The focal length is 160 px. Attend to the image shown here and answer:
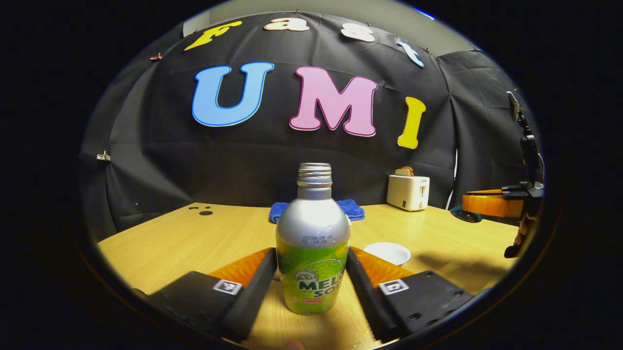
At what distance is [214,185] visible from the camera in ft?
1.753

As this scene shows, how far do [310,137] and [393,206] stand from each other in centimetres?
51.8

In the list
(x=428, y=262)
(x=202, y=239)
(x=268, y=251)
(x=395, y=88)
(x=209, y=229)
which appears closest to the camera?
(x=268, y=251)

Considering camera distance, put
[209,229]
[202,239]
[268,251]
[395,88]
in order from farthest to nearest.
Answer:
1. [395,88]
2. [209,229]
3. [202,239]
4. [268,251]

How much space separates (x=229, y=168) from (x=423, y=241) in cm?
67.2

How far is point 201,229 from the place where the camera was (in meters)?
0.329

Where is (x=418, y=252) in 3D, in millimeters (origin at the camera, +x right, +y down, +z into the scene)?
(230, 181, 234)

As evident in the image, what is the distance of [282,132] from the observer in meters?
0.526

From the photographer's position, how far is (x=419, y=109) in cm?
58.6

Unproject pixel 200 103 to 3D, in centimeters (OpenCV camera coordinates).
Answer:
(-42.9, -32.9, 42.6)

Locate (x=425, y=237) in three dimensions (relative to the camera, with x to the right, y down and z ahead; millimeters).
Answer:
(300, 179, 298)

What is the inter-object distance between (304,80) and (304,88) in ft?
0.138

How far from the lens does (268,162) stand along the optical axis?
21.46 inches

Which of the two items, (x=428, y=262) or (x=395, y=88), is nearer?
(x=428, y=262)

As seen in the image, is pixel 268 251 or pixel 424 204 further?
pixel 424 204

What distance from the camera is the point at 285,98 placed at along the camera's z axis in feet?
1.629

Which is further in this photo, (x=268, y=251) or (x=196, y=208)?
(x=196, y=208)

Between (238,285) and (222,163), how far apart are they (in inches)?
21.77

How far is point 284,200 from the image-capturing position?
1.934 feet

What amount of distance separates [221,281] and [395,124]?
769 millimetres

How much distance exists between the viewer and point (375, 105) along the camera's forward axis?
55.9 centimetres

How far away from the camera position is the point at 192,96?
1.340 feet

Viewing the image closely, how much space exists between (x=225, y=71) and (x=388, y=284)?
76.9 centimetres
